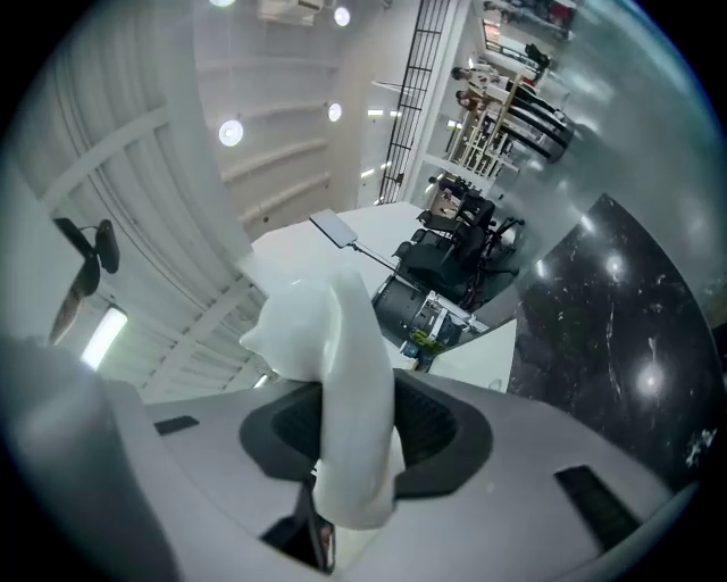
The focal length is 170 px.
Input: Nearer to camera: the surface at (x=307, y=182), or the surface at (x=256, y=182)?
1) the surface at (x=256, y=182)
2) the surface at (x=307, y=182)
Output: 1
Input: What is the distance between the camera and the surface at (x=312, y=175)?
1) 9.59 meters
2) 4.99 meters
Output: 2
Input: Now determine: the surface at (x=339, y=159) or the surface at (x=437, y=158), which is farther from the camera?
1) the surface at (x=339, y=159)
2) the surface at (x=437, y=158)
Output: 1
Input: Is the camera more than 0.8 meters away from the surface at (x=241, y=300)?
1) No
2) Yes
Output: 2
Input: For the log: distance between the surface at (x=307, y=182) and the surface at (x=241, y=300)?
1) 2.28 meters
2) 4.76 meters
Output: 2
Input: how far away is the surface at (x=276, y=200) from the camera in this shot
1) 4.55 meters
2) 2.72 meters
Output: 1
